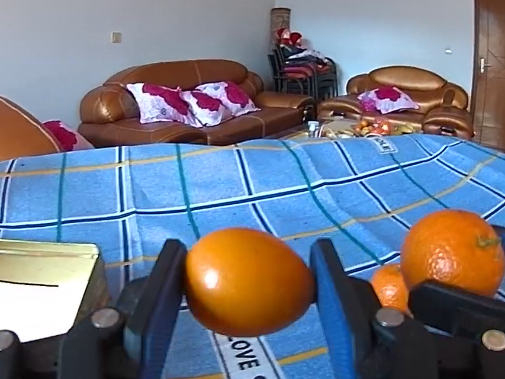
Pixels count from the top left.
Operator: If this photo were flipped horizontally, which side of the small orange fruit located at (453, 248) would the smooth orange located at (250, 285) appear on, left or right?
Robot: Right
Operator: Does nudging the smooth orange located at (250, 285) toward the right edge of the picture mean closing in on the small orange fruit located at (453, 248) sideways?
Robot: Yes
